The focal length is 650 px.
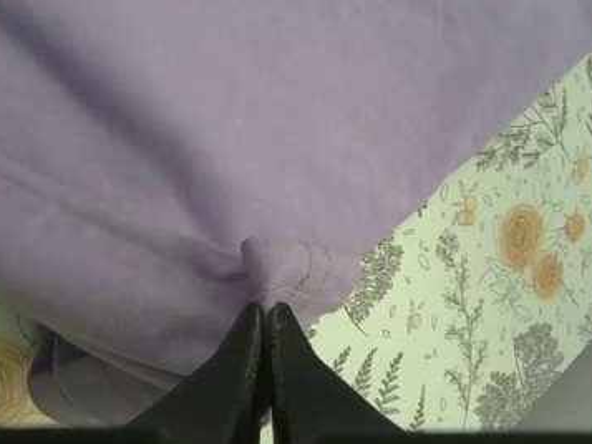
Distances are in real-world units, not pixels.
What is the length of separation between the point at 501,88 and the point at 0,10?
25.7 centimetres

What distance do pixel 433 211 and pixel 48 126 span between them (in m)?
0.203

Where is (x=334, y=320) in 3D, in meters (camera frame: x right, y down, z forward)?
(0.018, 0.048, 0.321)

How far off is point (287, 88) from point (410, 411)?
0.191 meters

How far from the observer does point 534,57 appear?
0.363 meters

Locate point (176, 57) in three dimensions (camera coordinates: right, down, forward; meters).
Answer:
(-0.047, -0.065, 0.256)

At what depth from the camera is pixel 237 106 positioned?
274mm

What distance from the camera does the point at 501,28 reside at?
1.181ft

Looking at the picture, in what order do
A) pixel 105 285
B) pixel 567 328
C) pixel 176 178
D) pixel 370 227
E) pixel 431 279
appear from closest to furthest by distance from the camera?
pixel 105 285 < pixel 176 178 < pixel 370 227 < pixel 431 279 < pixel 567 328

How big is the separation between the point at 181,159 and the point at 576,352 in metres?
0.321

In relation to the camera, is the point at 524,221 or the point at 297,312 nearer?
the point at 297,312

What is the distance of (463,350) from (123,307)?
0.884ft

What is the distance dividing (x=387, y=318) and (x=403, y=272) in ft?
0.085

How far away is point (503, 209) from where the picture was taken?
0.383m

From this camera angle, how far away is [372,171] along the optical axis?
31.8 cm

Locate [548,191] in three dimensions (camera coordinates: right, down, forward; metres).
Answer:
(0.155, -0.019, 0.406)

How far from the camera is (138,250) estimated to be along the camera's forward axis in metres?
0.161

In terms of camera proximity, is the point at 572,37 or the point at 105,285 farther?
the point at 572,37

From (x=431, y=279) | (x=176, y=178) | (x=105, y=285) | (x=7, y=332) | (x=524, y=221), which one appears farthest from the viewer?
(x=524, y=221)

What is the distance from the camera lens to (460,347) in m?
0.376

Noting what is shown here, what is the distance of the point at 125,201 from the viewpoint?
0.252 m

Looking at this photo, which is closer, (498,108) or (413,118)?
(413,118)

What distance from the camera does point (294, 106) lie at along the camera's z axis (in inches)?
11.43
